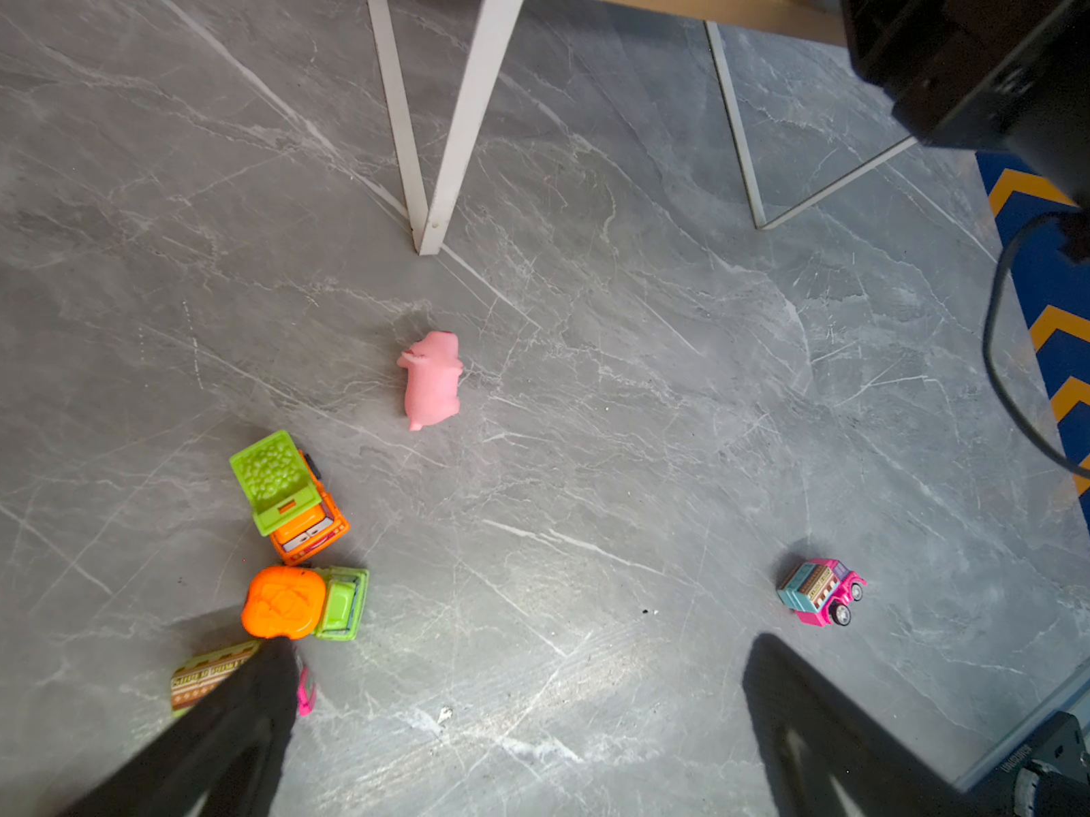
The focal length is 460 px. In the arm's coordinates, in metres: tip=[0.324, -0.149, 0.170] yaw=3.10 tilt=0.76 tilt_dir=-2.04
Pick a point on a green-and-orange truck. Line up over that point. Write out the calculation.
Green-and-orange truck: pixel (288, 495)
Where the gripper would land: (409, 568)
Gap right in the image: about -0.056 m
Gap up in the image: about 0.034 m
Image right, in the arm's axes = (cos(yaw), sin(yaw)) = (cos(3.10), sin(3.10)) = (-0.999, 0.042)
Image up, in the arm's axes = (-sin(yaw), cos(yaw)) = (-0.042, -0.999)
Move = gap right * image right + gap up * image up = -0.056 * (-0.999, 0.042) + 0.034 * (-0.042, -0.999) = (0.055, -0.036) m
Goal = tip + move = (0.324, -0.149) + (0.055, -0.036) = (0.379, -0.185) m
Distance to move = sqrt(0.055^2 + (-0.036)^2) = 0.066 m
Already lined up (within 0.02 m)? 0.066 >= 0.02, so no
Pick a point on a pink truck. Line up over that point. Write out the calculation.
Pink truck: pixel (819, 591)
Where the gripper would land: (409, 568)
Gap right in the image: about 0.265 m
Gap up in the image: about -0.025 m
Image right, in the arm's axes = (cos(yaw), sin(yaw)) = (cos(3.10), sin(3.10)) = (-0.999, 0.042)
Image up, in the arm's axes = (-sin(yaw), cos(yaw)) = (-0.042, -0.999)
Move = gap right * image right + gap up * image up = 0.265 * (-0.999, 0.042) + (-0.025) * (-0.042, -0.999) = (-0.264, 0.036) m
Goal = tip + move = (0.324, -0.149) + (-0.264, 0.036) = (0.060, -0.113) m
Distance to move = sqrt((-0.264)^2 + 0.036^2) = 0.266 m
Already lined up (within 0.02 m)? 0.266 >= 0.02, so no
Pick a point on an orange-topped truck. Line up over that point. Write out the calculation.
Orange-topped truck: pixel (305, 603)
Where the gripper would land: (409, 568)
Gap right in the image: about -0.047 m
Gap up in the image: about -0.007 m
Image right, in the arm's axes = (cos(yaw), sin(yaw)) = (cos(3.10), sin(3.10)) = (-0.999, 0.042)
Image up, in the arm's axes = (-sin(yaw), cos(yaw)) = (-0.042, -0.999)
Move = gap right * image right + gap up * image up = -0.047 * (-0.999, 0.042) + (-0.007) * (-0.042, -0.999) = (0.047, 0.005) m
Goal = tip + move = (0.324, -0.149) + (0.047, 0.005) = (0.371, -0.144) m
Distance to move = sqrt(0.047^2 + 0.005^2) = 0.047 m
Already lined up (within 0.02 m)? 0.047 >= 0.02, so no
